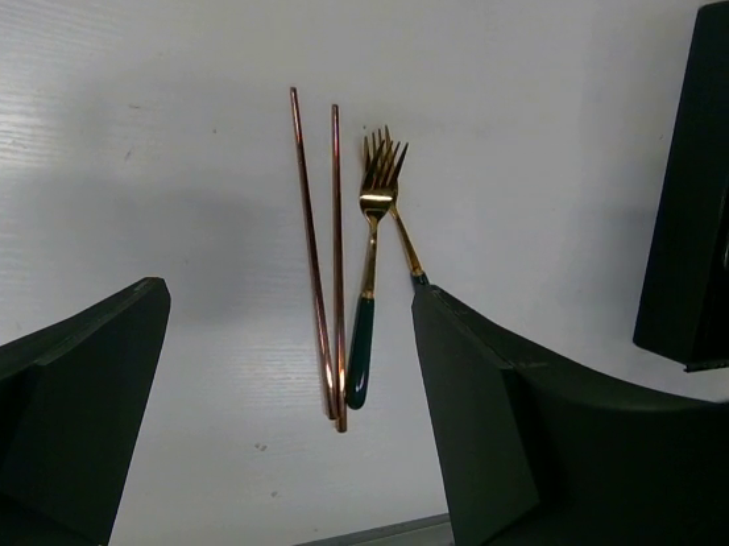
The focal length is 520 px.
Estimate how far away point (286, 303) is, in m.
0.340
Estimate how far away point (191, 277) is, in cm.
31.2
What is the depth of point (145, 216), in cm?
29.5
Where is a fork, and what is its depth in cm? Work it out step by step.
Pixel: (379, 190)
Opposite edges: (345, 398), (388, 140)
Apparent size = √((388 - 345)² + (398 - 140)²) = 262 px
Actual size ≈ 18.2 cm
Distance from the camera = focal length × actual size / apparent size = 520 × 18.2 / 262 = 36.1 cm
